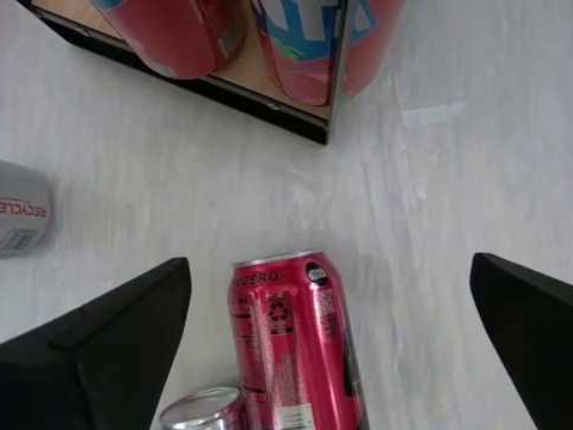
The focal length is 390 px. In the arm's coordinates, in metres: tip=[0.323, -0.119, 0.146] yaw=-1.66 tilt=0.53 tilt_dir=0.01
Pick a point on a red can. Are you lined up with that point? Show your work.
Red can: at (288, 341)
Where the gripper would land: (324, 281)
Error right in the picture ≈ -0.018 m
Error up in the picture ≈ -0.029 m
Picture right, in the arm's axes = (cos(yaw), sin(yaw)) = (cos(-1.66), sin(-1.66)) = (-0.089, -0.996)
Picture up, in the arm's axes = (-sin(yaw), cos(yaw)) = (0.996, -0.089)
Move = error right · picture right + error up · picture up = -0.018 · (-0.089, -0.996) + (-0.029) · (0.996, -0.089) = (-0.027, 0.021) m
Target = tip + move = (0.323, -0.119) + (-0.027, 0.021) = (0.296, -0.098) m
Length of the move = √((-0.027)² + 0.021²) = 0.034 m
Lined up (within 0.02 m)? 0.034 ≥ 0.02, so no
